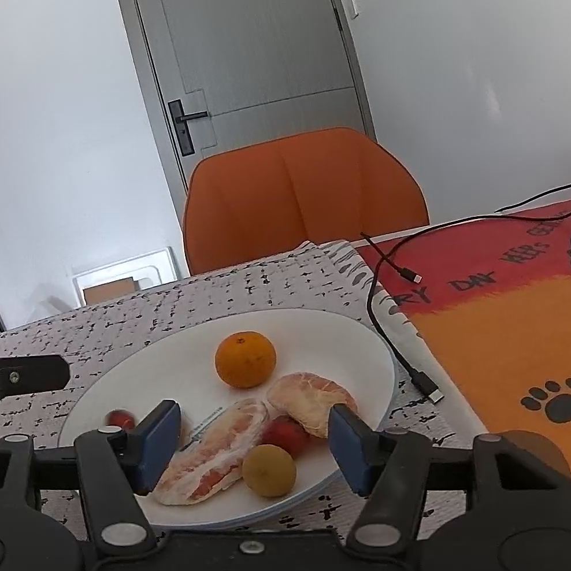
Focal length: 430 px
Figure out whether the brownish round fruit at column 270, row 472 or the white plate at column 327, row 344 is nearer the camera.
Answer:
The brownish round fruit
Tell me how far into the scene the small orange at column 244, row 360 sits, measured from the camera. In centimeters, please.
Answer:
29.1 centimeters
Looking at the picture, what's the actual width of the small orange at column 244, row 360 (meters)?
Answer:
0.042 meters
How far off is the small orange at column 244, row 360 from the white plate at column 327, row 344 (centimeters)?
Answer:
5.7 centimeters
